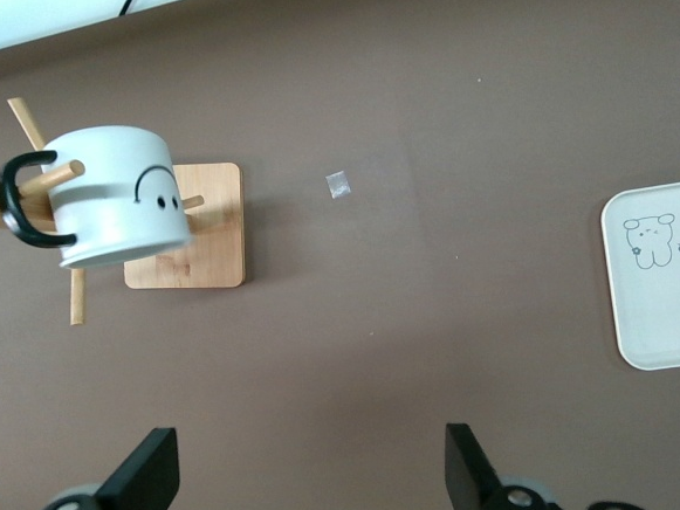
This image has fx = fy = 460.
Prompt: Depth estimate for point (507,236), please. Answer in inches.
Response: Looks like 22.1in.

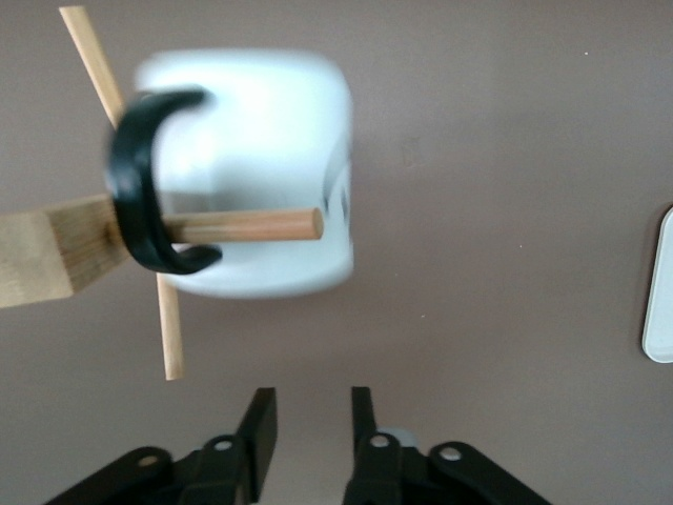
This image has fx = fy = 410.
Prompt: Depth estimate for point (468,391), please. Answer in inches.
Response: Looks like 20.8in.

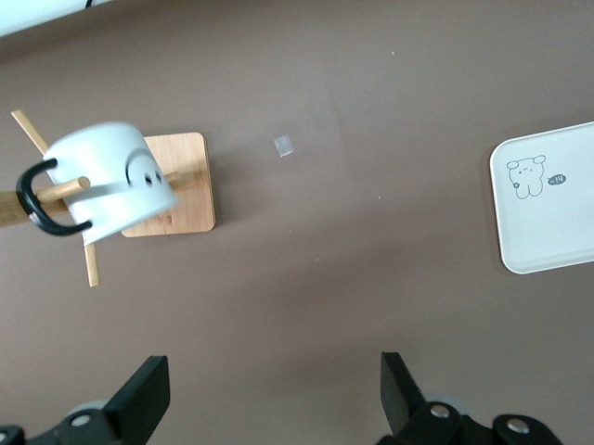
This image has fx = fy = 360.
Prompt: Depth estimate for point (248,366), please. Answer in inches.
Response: Looks like 25.2in.

